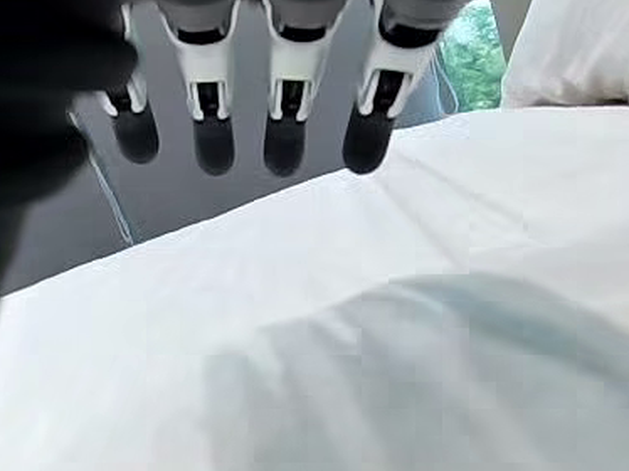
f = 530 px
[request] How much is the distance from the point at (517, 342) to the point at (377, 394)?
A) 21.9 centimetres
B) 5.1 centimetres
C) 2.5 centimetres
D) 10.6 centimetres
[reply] B
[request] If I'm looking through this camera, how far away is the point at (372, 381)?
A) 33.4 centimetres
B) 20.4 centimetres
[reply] B
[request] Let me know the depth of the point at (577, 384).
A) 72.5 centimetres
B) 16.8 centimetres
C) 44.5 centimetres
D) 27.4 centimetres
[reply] B
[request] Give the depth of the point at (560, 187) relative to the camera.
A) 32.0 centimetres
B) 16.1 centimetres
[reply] A
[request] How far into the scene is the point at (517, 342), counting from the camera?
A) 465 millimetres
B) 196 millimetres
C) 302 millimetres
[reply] B
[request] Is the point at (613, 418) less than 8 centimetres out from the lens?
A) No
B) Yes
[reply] A
